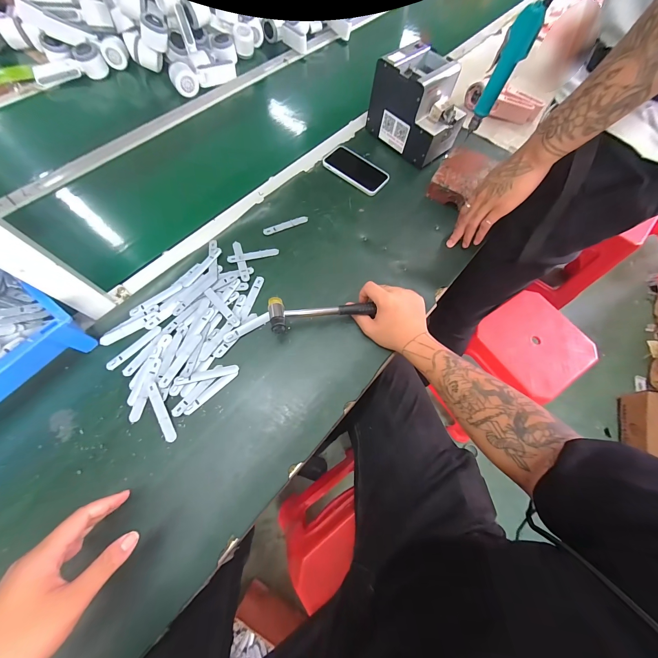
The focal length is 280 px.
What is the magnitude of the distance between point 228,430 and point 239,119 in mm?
986

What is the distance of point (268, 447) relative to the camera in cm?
41.1

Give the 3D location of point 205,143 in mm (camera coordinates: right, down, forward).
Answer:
(-396, -595, 898)

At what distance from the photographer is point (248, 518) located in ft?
1.24

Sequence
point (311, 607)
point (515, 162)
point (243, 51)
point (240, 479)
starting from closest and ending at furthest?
point (240, 479) → point (515, 162) → point (311, 607) → point (243, 51)

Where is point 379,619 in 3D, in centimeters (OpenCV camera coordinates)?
(5.7, 33.1, 31.8)

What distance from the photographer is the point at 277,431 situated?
0.42 m

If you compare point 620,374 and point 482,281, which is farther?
point 620,374

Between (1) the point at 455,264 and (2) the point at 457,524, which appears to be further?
(1) the point at 455,264

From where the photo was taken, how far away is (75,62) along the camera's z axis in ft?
2.34

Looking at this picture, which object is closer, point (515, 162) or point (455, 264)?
point (515, 162)

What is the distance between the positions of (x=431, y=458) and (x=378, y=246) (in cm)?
40.3

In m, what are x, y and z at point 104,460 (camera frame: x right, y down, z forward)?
(-0.318, 0.186, 0.397)

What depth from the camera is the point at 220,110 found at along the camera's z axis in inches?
34.26

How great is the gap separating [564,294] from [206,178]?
4.742 ft

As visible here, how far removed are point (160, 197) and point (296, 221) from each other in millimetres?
568

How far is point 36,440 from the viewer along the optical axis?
404mm

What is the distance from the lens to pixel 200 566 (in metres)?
0.35

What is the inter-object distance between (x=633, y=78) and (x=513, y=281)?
0.33 m

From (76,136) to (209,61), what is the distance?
0.47 meters

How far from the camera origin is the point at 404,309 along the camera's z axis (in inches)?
17.13

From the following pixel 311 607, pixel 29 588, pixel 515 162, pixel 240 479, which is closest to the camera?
pixel 29 588

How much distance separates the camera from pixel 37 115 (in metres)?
0.74
